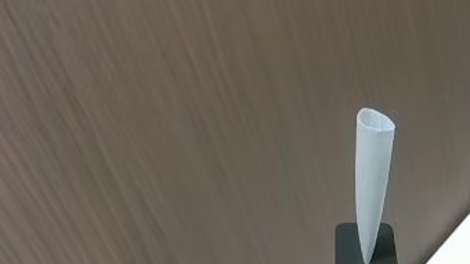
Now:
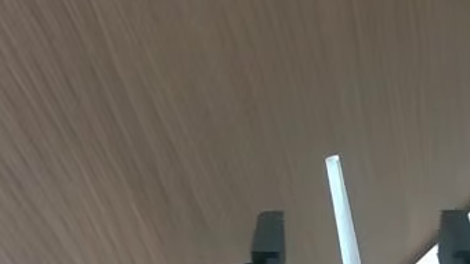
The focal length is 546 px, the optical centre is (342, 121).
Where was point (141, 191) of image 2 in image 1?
out of view
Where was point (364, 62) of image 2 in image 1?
[322, 137]
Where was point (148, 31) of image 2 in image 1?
[136, 133]
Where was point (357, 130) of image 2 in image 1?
[321, 196]
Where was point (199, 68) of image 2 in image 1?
[180, 159]
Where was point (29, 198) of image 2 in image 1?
out of view
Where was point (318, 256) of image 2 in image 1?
out of view
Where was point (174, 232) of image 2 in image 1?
out of view
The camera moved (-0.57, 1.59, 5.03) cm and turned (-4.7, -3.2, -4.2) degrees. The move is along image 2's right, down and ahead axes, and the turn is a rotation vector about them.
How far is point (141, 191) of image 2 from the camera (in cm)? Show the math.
Same point in image 1: out of view, so can't triangulate
Depth ≈ 26.6 cm
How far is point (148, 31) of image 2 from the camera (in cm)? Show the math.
Same point in image 1: (136, 133)
Lens distortion: small
With the camera's turn undone = (136, 133) rotated by (4.7, 3.2, 4.2) degrees = (171, 75)
Shift in y = 75 - 31 = 44 px
Pixels from centre = 75 - 121 = -46 px
Depth = (focal length × move down - pixels from centre × move ahead) / shift = (546 × 1.59 - (-46) × 5.03) / 44 = (868.14 - (-231.38)) / 44 = 1099.52 / 44 = 25.0 cm
